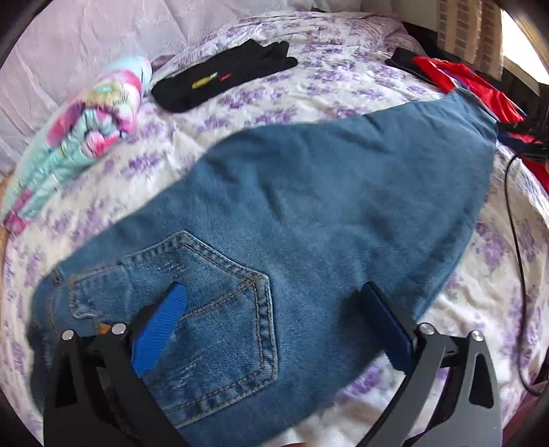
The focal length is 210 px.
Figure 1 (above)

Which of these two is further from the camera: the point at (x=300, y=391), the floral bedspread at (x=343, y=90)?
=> the floral bedspread at (x=343, y=90)
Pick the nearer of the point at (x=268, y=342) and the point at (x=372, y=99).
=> the point at (x=268, y=342)
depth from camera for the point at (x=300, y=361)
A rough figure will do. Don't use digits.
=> three inches
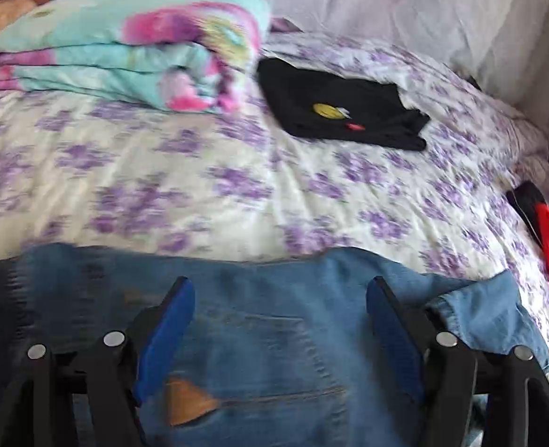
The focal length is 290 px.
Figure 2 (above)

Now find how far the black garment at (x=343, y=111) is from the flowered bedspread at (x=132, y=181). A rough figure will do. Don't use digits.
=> twelve inches
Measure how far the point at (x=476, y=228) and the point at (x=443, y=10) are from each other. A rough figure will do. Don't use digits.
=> twenty-two inches
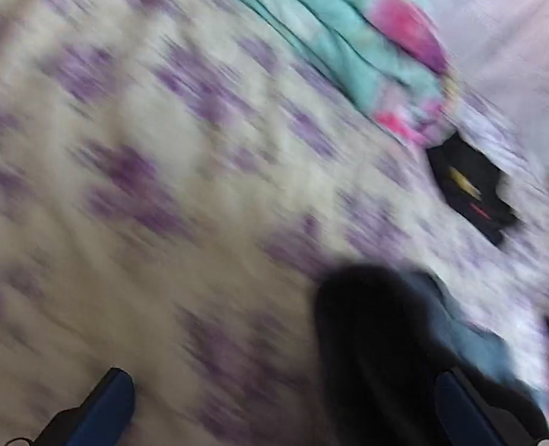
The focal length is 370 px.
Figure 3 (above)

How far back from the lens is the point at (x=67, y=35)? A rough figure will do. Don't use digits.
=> six inches
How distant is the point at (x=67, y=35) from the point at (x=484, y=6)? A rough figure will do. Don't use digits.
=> twenty-nine inches
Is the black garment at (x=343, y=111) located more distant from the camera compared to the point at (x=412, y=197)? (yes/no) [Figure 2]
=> yes
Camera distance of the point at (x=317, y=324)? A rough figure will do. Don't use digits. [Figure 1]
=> four inches
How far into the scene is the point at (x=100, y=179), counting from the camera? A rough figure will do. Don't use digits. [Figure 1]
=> eight inches
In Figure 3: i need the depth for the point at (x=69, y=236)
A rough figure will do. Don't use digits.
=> five inches
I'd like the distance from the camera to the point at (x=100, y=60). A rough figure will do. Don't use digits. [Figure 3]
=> six inches
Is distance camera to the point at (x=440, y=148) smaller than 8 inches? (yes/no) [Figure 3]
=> no
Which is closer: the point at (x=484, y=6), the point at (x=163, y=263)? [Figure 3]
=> the point at (x=163, y=263)
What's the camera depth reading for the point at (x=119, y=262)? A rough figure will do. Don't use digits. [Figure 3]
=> five inches
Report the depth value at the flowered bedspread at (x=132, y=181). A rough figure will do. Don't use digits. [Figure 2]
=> nine inches
